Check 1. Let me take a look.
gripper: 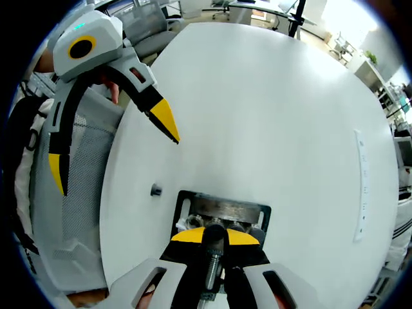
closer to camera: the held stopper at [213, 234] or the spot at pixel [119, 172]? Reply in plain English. Of the held stopper at [213, 234] and the spot at pixel [119, 172], the camera is closer to the held stopper at [213, 234].
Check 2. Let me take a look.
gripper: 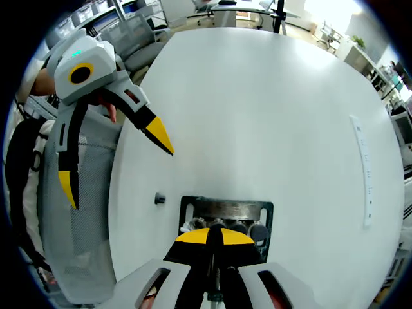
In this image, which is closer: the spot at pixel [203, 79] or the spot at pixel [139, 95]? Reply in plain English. In this photo, of the spot at pixel [203, 79] and the spot at pixel [139, 95], the one closer to the camera is the spot at pixel [139, 95].
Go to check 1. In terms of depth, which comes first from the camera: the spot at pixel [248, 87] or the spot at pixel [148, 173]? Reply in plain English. Comparing how far the spot at pixel [248, 87] and the spot at pixel [148, 173] are from the camera, the nearer is the spot at pixel [148, 173].
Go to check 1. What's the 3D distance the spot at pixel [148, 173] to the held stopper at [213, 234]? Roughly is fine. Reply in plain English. A straight line from the spot at pixel [148, 173] to the held stopper at [213, 234] would be 0.14 metres long.
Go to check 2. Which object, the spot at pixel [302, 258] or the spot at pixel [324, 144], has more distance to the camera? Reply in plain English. Between the spot at pixel [302, 258] and the spot at pixel [324, 144], the one lying at greater depth is the spot at pixel [324, 144].
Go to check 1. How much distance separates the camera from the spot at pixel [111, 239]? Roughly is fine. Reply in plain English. The spot at pixel [111, 239] has a depth from the camera of 0.18 metres.
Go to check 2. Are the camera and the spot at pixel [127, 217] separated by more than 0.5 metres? No
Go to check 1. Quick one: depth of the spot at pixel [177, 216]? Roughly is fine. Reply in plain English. The picture puts the spot at pixel [177, 216] at a depth of 0.19 metres.
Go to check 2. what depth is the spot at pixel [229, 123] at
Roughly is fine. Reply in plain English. Measured from the camera, the spot at pixel [229, 123] is 0.23 metres away.
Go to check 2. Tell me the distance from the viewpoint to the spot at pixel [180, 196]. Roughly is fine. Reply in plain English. The distance from the camera to the spot at pixel [180, 196] is 0.20 metres.
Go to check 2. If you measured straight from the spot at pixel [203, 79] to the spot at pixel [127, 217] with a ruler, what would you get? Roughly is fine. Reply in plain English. The vector from the spot at pixel [203, 79] to the spot at pixel [127, 217] has a length of 0.32 metres.
